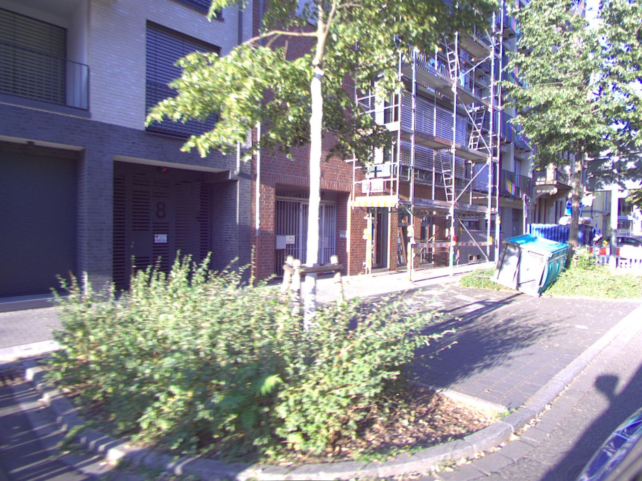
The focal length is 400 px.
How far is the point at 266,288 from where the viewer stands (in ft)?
16.7

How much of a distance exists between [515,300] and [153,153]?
331 inches

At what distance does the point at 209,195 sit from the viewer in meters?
10.7

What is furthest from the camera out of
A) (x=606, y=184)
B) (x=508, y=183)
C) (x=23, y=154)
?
(x=508, y=183)

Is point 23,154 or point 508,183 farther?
point 508,183

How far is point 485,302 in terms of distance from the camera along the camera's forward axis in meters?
8.79

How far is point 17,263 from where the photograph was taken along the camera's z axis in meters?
7.12

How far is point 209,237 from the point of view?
35.1ft

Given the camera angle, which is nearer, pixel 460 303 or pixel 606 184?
pixel 460 303

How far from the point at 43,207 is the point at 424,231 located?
14405mm

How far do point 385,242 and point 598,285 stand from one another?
255 inches

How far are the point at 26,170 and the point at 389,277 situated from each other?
9461 mm

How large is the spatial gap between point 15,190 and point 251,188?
4903 mm

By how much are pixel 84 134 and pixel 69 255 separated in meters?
2.32

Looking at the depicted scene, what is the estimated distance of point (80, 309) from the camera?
6.86 metres

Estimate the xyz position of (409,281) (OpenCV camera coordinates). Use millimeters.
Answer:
(2562, 1142, 11636)

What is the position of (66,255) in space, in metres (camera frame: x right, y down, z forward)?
(-5.04, 0.30, 7.68)

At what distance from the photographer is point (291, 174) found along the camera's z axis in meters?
11.0

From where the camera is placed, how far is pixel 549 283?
416 inches

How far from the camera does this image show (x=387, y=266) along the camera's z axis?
47.9ft

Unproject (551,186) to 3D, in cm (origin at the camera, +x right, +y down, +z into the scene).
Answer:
(1414, -319, 2506)

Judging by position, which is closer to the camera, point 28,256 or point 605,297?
point 28,256

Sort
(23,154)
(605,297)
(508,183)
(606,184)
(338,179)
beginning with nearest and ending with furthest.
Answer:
(23,154), (605,297), (338,179), (606,184), (508,183)
